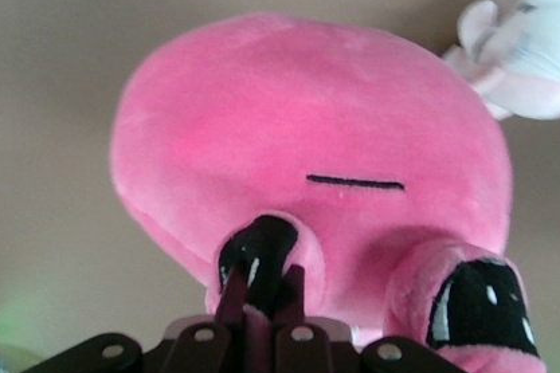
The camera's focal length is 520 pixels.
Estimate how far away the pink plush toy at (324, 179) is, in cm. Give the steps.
True size ≈ 16.4 cm
Endpoints: (117, 116), (506, 235)
Size in pixels = √((506 − 117)² + (235 − 116)²) = 407 px
Depth = focal length × true size / size in pixels = 520 × 16.4 / 407 = 21.0 cm
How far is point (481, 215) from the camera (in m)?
0.20
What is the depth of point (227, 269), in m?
0.16
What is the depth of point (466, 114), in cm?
22.0
